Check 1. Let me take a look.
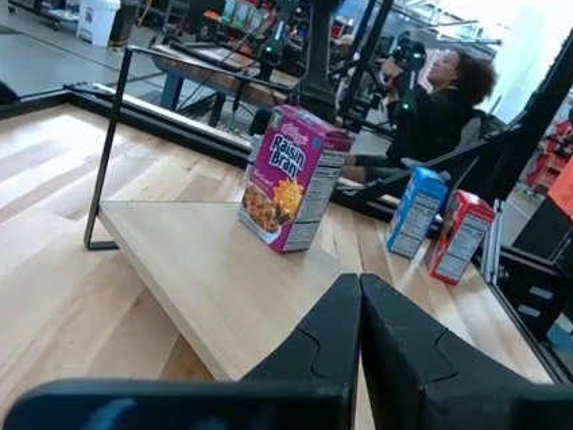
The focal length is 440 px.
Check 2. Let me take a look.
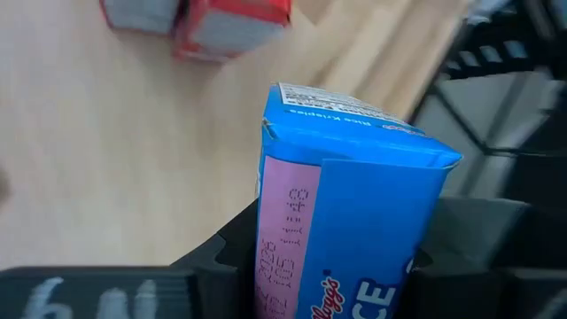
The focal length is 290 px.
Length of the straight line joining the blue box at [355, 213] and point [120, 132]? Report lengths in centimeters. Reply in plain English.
About 21.5 cm apart.
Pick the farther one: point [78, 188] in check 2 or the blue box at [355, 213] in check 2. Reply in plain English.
I'd go with point [78, 188] in check 2.
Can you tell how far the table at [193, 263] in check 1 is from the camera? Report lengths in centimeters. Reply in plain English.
The camera is 36.1 cm from the table at [193, 263] in check 1.
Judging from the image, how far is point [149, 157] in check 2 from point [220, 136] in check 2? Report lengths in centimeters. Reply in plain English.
6.0 cm or so.
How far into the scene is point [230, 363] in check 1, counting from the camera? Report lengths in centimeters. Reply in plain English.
27.4 cm, roughly.
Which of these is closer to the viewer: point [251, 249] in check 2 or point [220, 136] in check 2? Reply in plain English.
That would be point [251, 249] in check 2.
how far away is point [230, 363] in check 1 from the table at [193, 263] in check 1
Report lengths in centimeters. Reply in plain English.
About 10.9 cm.
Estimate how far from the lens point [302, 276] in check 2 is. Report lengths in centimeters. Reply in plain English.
I'd estimate 6.1 cm.
